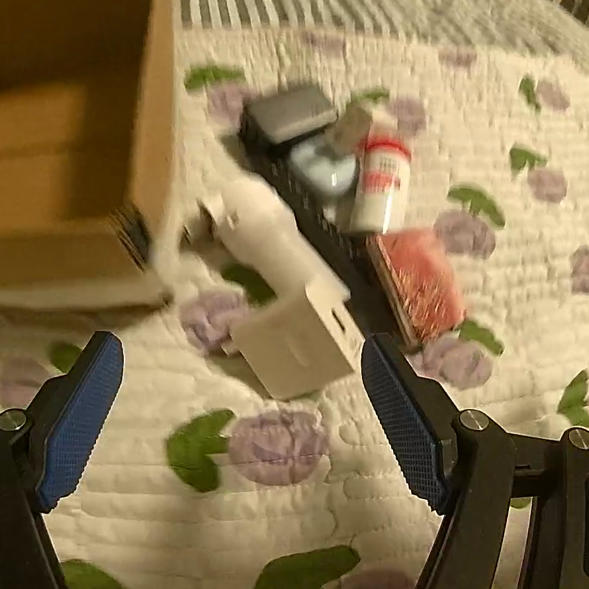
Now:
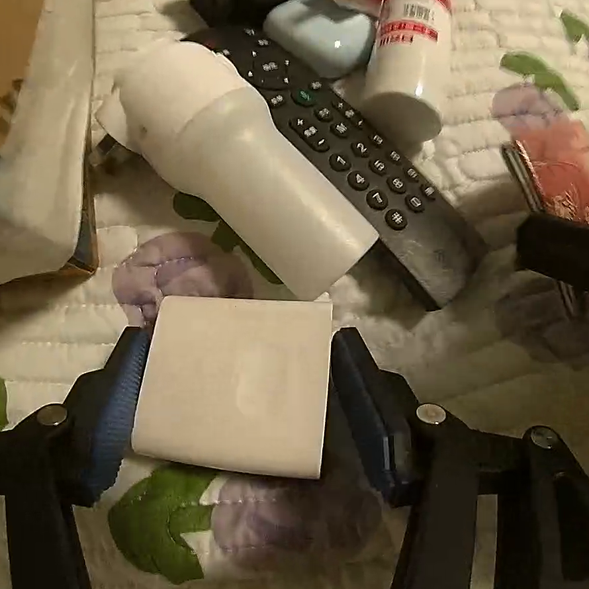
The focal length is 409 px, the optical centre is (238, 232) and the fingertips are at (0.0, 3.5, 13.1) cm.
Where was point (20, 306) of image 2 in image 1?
[115, 321]
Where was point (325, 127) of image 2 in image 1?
[320, 237]
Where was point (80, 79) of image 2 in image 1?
[178, 183]
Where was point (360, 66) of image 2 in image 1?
[347, 196]
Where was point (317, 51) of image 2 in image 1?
[319, 186]
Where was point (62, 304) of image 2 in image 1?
[144, 323]
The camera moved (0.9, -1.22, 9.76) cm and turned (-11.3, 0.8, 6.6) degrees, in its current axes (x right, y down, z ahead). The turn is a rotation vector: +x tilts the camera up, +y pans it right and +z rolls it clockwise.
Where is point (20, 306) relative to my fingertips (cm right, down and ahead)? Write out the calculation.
In image 1: (115, 321)
Lens distortion: too large to triangulate
Depth by eye: about 13.1 cm
Right of the camera: about -7.9 cm
Down from the camera: about 2.7 cm
From the fingertips = (right, down, depth) - fingertips = (-7.9, 2.7, 13.1) - (0.0, 3.5, 13.1) = (-7.9, -0.8, 0.0) cm
Between the fingers? no
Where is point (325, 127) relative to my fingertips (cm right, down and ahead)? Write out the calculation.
In image 1: (320, 237)
Lens distortion: too large to triangulate
Depth by eye: about 14.5 cm
Right of the camera: about 3.2 cm
Down from the camera: about -3.9 cm
From the fingertips = (right, down, depth) - fingertips = (3.2, -3.9, 14.5) - (0.0, 3.5, 13.1) = (3.2, -7.4, 1.4) cm
Between the fingers? no
